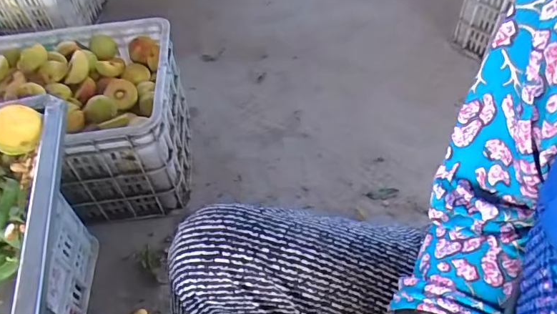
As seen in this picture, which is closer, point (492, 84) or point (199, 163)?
point (492, 84)

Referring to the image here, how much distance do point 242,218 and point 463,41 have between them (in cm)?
119.0

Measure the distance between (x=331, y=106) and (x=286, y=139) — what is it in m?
0.18

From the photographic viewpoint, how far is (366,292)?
1.251 feet

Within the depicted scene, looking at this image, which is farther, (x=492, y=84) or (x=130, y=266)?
(x=130, y=266)

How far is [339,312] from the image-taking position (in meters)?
0.38

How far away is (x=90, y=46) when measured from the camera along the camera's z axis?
95.9 cm

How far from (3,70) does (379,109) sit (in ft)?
3.00

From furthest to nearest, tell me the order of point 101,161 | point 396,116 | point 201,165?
point 396,116
point 201,165
point 101,161

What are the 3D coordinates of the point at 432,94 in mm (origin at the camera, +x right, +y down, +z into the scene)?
(435, -177, 1230)

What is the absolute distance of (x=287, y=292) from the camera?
363mm

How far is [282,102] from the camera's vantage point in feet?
3.91

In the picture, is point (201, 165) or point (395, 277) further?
point (201, 165)

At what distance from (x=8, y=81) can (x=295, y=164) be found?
647 millimetres

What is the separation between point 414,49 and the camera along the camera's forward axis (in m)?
1.35

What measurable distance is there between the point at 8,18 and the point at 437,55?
4.387 ft

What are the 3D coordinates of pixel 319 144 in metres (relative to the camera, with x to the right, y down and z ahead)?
(0.104, -0.031, 1.090)

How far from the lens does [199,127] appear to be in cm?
112.9

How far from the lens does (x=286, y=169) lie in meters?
1.02

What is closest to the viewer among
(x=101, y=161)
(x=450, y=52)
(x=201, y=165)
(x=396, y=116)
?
(x=101, y=161)

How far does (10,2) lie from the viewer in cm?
125.3

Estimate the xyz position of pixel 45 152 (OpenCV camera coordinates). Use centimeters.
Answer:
(-25.0, -0.5, 44.7)

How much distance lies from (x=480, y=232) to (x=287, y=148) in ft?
2.63
